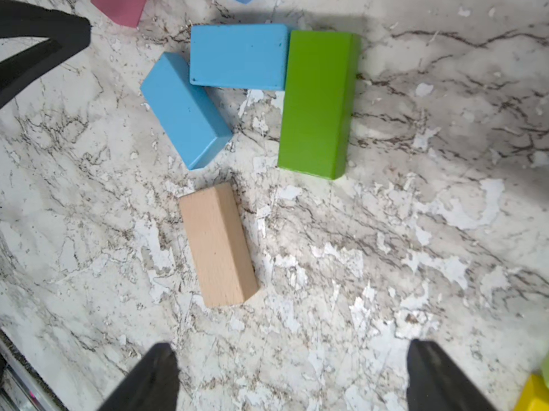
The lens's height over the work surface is 6.7 inches.
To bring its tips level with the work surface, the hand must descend 3.6 inches.
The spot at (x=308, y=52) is 0.6 inches above the work surface.
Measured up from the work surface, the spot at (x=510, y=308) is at 0.0 inches.
